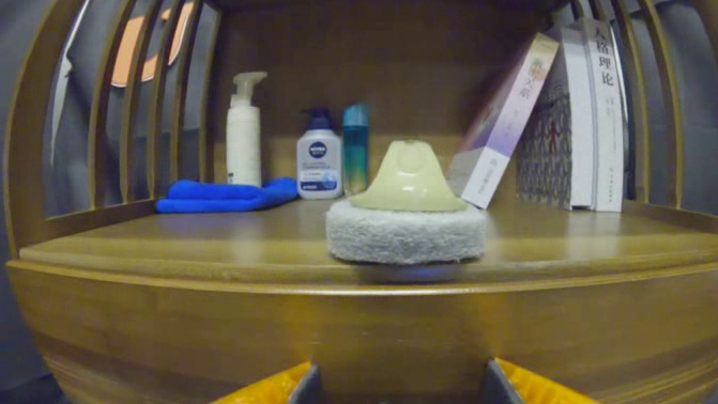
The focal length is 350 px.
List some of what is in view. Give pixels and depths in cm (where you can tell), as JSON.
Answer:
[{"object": "countertop", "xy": [189, 249]}, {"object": "small white bottle", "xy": [318, 159], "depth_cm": 50.0}, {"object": "white pump bottle", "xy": [242, 127], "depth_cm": 46.8}, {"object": "folded blue cloth", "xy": [225, 196], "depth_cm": 40.0}]

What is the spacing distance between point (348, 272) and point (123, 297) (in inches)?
4.95

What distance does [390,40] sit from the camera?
50.8 cm

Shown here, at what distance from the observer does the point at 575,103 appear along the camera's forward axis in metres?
0.324

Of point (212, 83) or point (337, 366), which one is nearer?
point (337, 366)

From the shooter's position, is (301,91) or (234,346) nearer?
(234,346)

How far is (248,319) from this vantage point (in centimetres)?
13.9

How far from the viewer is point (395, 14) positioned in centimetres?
49.7

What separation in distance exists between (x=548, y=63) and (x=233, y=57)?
1.630ft

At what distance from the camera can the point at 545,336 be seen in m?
0.129

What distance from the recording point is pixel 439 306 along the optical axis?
13.2 centimetres

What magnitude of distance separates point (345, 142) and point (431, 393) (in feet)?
1.370

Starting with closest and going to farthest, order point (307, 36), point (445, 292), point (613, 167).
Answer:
point (445, 292)
point (613, 167)
point (307, 36)

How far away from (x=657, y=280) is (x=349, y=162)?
428 millimetres

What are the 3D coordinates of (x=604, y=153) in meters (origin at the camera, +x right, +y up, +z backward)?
(0.278, 0.073, -0.321)

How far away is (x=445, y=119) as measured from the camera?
517mm

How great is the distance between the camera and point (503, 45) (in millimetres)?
487

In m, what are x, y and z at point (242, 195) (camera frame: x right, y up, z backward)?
(-0.140, 0.012, -0.398)
